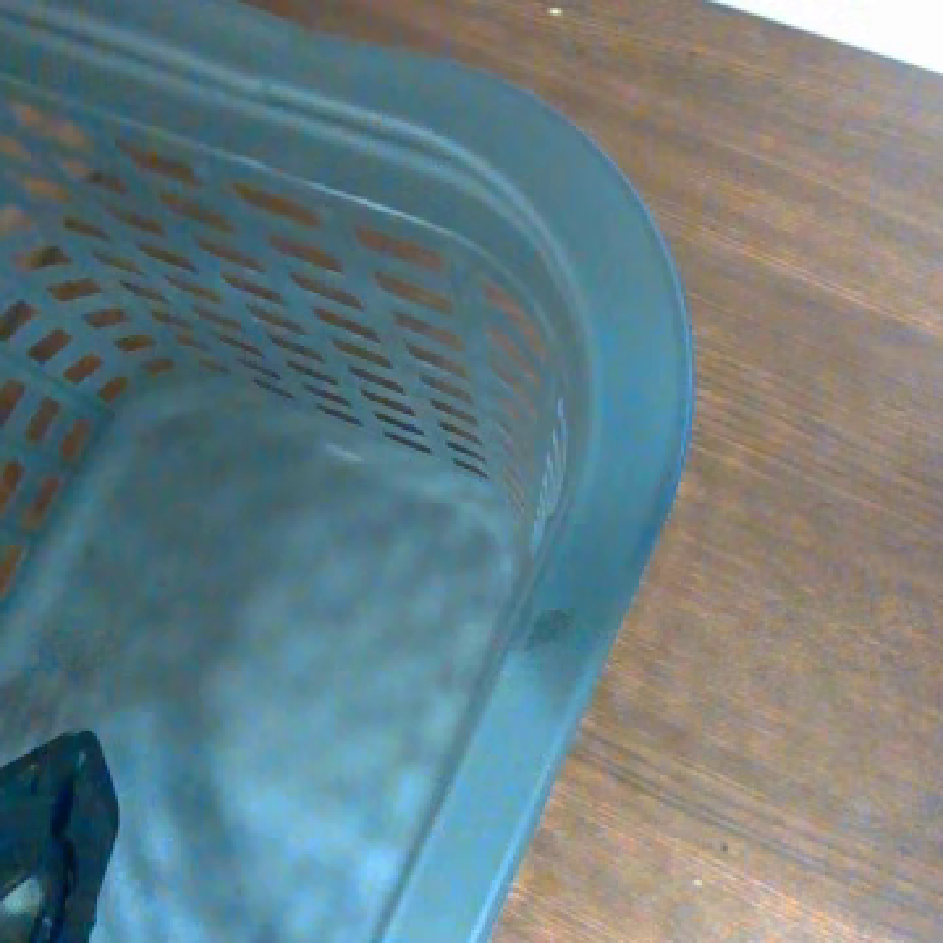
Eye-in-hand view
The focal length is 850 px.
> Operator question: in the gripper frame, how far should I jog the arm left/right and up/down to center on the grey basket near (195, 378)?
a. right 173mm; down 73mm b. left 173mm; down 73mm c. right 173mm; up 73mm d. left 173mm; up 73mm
b
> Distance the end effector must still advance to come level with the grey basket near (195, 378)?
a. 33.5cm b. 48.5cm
a
